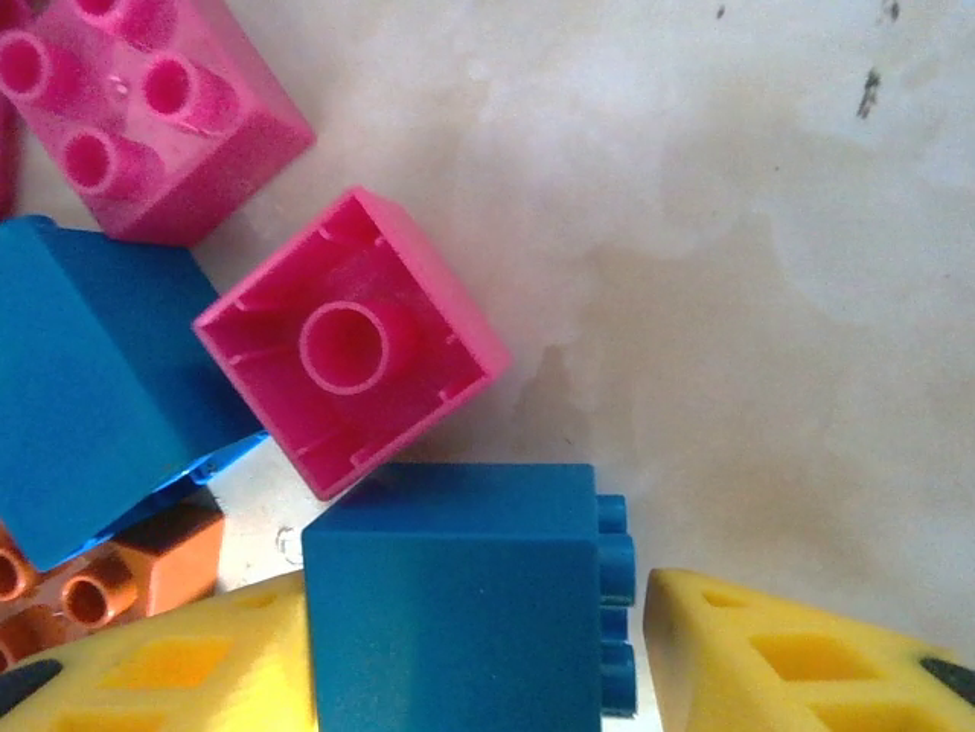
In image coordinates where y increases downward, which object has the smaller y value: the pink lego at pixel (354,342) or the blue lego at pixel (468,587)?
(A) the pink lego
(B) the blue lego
A
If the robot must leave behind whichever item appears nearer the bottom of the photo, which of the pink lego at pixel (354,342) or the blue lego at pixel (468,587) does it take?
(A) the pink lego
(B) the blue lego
A
